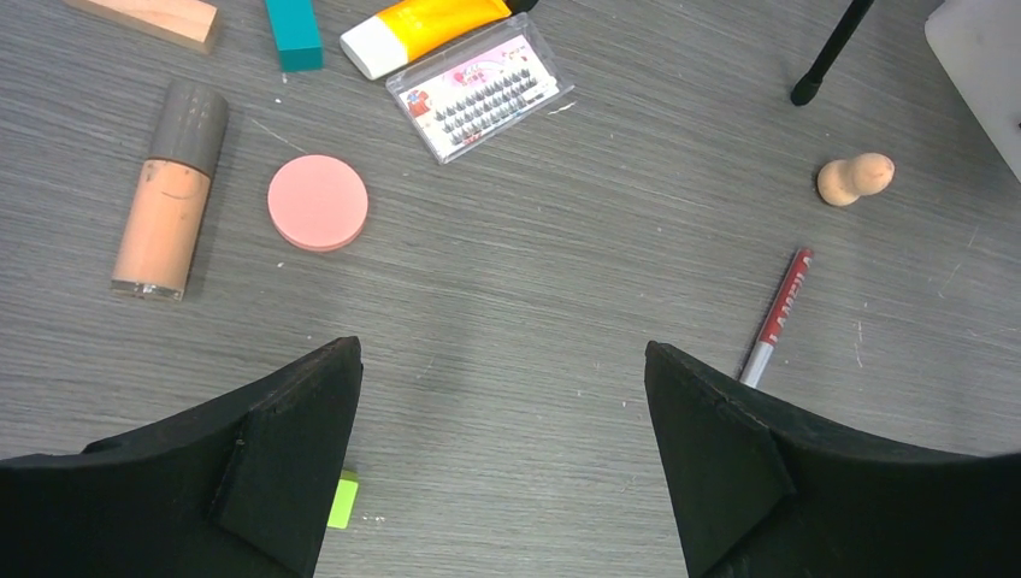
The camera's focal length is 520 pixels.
Moving rightward in the image from the tan sponge at pixel (x=855, y=178), is the gripper heading toward or away from the teal block at pixel (x=294, y=30)?
Away from
With x increasing toward the image's left edge, which of the grey cap at pixel (x=189, y=125) or the tan sponge at pixel (x=855, y=178) has the larger x?
The grey cap
For a narrow frame that holds only half the photo, right or left, which half should go in so the pink round compact at pixel (x=318, y=202) is included?
Left
Assuming the lens faces north, is the pink round compact at pixel (x=318, y=202) east or west of the red pencil at pixel (x=777, y=316)?
West
If the grey cap at pixel (x=189, y=125) is struck on the side facing away from the red pencil at pixel (x=777, y=316), which way does it get knocked from the camera's view, left or right?
Right
